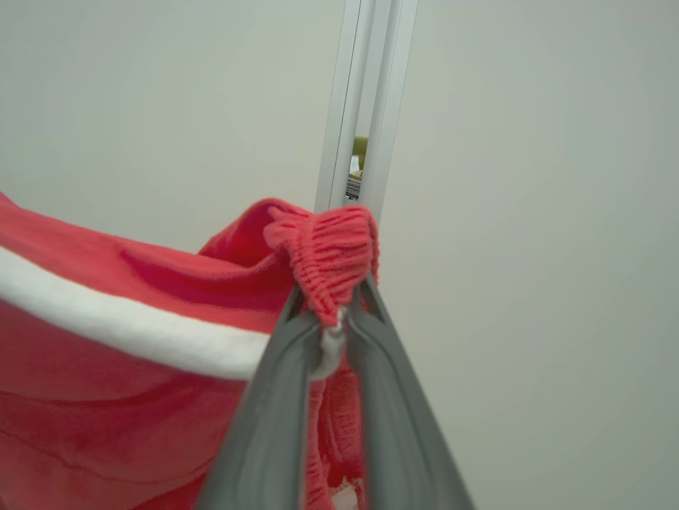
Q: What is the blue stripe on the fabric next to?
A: The stripe on the fabric is white, not blue, and it has red material on both sides.
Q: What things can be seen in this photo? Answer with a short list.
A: Garment, gripper jaws, pale panels, metal posts
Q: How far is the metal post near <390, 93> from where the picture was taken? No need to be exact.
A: 46 centimetres
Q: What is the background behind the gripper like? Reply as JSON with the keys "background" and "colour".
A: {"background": "plain wall or panels", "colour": "pale grey"}
